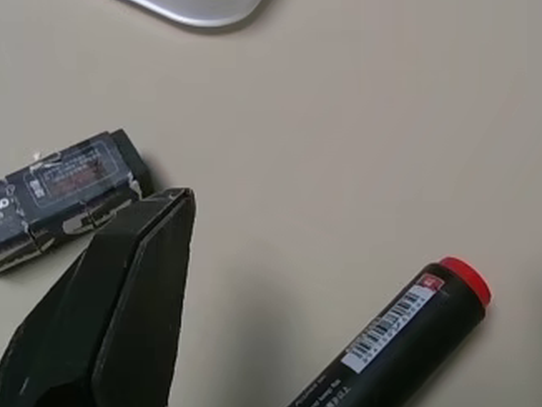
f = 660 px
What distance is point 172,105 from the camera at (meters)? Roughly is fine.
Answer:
Roughly 0.18 m.
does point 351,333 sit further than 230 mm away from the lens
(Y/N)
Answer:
N.
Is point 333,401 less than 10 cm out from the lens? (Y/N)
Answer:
N.
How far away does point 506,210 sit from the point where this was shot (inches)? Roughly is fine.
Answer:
Roughly 7 in.
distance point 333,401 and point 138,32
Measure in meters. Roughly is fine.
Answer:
Roughly 0.12 m.
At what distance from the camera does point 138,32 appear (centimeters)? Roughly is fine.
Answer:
Roughly 19 cm.
